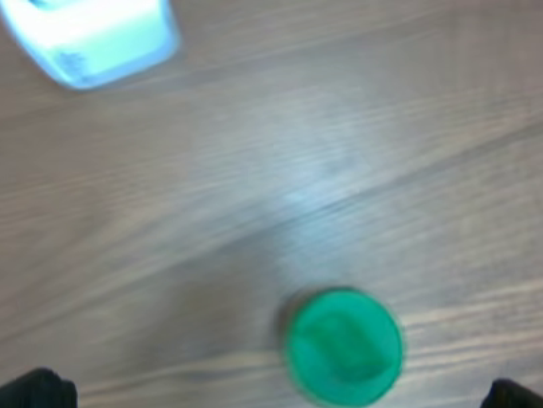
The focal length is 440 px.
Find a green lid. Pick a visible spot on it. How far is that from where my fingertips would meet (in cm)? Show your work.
Where the fingertips would meet: pixel (270, 397), depth ≈ 9.5 cm
Green lid: pixel (343, 336), depth ≈ 23.9 cm
Ahead = object depth − fingertip depth = 23.9 − 9.5 = 14.4 cm
Right of the fingertips ≈ 3.9 cm
Down from the fingertips ≈ 1.7 cm
Total distance = √(ahead² + right² + down²) = √(14.4² + 3.9² + 1.7²) = 15.0 cm
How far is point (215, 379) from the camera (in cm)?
31.9
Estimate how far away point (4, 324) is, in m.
0.32
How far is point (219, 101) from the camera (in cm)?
32.7
